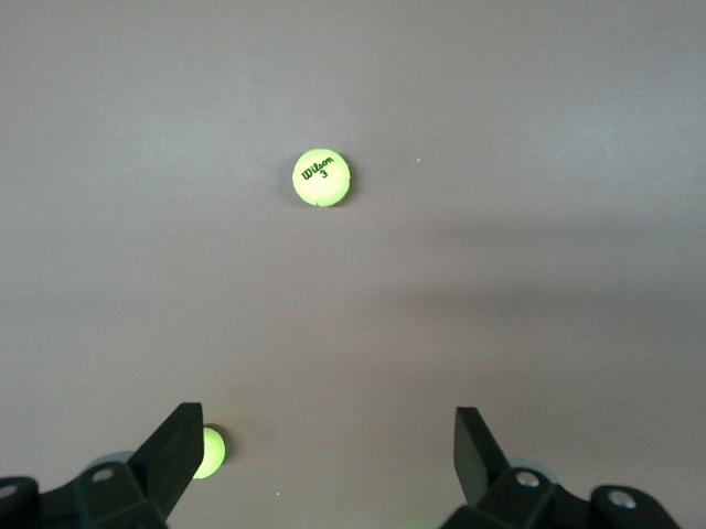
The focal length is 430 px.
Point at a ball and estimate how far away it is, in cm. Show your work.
Pixel: (322, 173)
Endpoints: (292, 177), (350, 177)
Size in the image = 350 - 292 = 58 px
True size ~ 6.7 cm
Depth = focal length * true size / size in the image = 430 * 6.7 / 58 = 49.7 cm
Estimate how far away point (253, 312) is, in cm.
59.1
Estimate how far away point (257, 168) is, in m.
0.55
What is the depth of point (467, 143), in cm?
53.8
